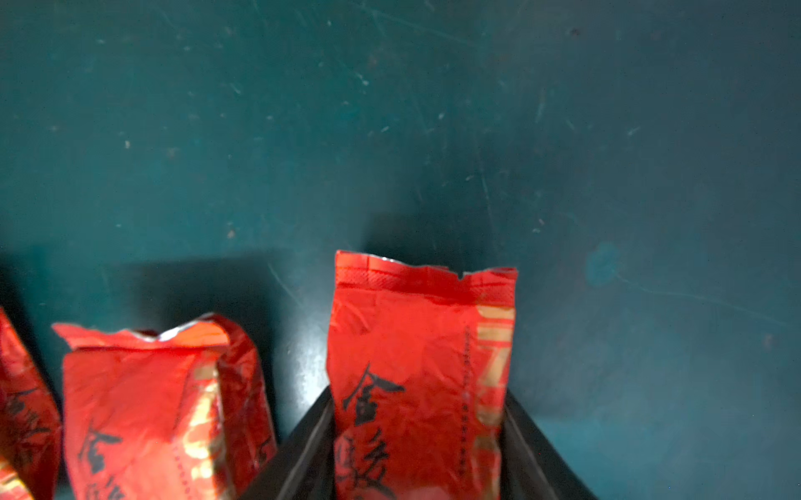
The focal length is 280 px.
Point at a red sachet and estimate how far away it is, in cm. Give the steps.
Pixel: (432, 376)
Endpoints: (328, 374), (505, 390)
Size in pixels = sqrt((505 - 328)**2 + (390 - 374)**2) = 178 px
True size ~ 4.4 cm
Depth = focal length * true size / size in pixels = 280 * 4.4 / 178 = 6.9 cm
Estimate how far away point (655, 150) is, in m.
0.095
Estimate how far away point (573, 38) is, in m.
0.092
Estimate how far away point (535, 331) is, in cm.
10.2
